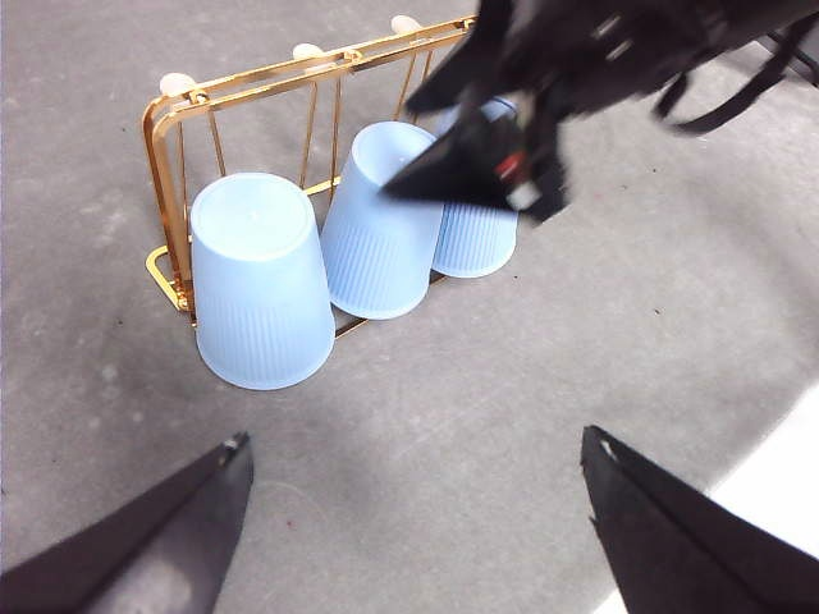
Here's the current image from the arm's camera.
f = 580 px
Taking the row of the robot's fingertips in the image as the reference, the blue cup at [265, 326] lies above it.
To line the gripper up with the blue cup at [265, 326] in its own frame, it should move 8.2 centimetres left and 4.6 centimetres down.
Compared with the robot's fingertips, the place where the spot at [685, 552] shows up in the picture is lower.
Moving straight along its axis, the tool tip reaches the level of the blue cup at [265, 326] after 18.0 centimetres.
